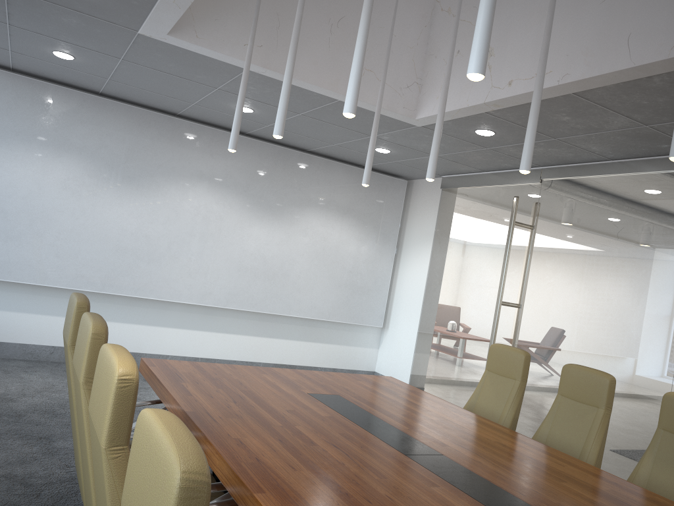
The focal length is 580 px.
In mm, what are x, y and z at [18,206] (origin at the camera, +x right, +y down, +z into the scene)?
(-3860, -562, 7065)

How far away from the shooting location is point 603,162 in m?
6.55

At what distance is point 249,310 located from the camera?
855 centimetres

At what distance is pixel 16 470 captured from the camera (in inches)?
164

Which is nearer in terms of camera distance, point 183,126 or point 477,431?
point 477,431

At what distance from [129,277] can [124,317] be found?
1.96 feet

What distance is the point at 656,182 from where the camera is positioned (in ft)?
19.6

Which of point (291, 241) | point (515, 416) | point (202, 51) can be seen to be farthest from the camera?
point (291, 241)

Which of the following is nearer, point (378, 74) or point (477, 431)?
point (477, 431)

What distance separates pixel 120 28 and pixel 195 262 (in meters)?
3.78

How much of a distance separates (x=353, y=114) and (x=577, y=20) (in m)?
2.41

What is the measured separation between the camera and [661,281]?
5.77 metres

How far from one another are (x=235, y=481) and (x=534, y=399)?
529cm

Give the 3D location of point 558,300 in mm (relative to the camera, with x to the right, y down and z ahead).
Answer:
(2584, 557, 6810)

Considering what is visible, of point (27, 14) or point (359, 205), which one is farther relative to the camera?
point (359, 205)

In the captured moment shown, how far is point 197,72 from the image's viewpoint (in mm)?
5833

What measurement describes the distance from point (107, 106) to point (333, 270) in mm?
3973

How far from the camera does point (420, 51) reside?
611cm

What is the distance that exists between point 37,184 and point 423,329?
5655 mm

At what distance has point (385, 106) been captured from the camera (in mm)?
5941

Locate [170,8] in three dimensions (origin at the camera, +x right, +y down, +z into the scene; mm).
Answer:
(-1230, -1805, 4319)

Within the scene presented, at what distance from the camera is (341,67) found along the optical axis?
18.6 feet

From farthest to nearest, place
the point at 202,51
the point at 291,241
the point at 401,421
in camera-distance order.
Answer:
1. the point at 291,241
2. the point at 202,51
3. the point at 401,421
